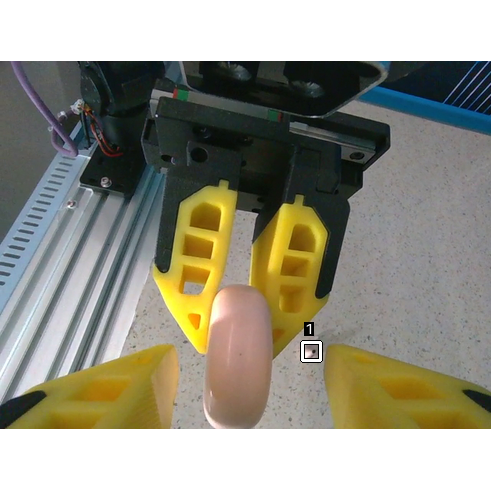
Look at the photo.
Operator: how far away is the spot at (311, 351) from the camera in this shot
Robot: approx. 34.4 cm
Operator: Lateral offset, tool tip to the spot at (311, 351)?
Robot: right by 7.2 cm
